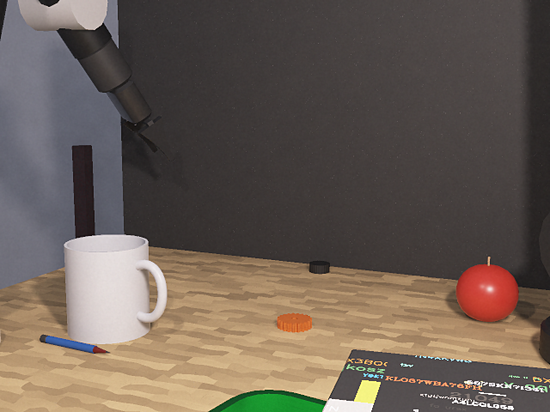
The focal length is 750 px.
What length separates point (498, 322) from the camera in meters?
0.873

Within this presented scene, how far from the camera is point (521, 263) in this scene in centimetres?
101.6

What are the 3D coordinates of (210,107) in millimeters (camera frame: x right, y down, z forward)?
(-101, -153, 1168)

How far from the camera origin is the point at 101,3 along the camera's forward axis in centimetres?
99.1

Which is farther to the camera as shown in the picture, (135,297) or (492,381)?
(135,297)

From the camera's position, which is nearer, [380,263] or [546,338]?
[546,338]

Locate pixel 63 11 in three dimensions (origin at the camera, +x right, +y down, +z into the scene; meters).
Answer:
(-0.266, -0.245, 0.945)

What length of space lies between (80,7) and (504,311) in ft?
2.084

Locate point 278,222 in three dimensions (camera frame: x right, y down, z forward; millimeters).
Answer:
(5, 26, 1152)

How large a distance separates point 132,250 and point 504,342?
1.340 ft

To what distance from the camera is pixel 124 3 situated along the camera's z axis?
120.1 centimetres

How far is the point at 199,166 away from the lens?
119.1 centimetres

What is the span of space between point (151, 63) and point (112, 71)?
7.54 inches

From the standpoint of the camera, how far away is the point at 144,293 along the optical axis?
0.817 metres

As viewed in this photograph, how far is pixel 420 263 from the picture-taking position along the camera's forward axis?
1071mm

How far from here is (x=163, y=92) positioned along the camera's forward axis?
1.197m

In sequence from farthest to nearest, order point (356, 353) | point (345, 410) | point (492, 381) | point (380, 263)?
point (380, 263) → point (356, 353) → point (492, 381) → point (345, 410)

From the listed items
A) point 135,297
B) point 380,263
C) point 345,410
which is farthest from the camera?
point 380,263

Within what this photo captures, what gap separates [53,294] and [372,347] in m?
0.431

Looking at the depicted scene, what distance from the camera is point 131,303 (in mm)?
800

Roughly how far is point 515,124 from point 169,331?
0.523m

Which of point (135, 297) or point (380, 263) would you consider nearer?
point (135, 297)

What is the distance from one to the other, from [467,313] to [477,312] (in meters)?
0.016
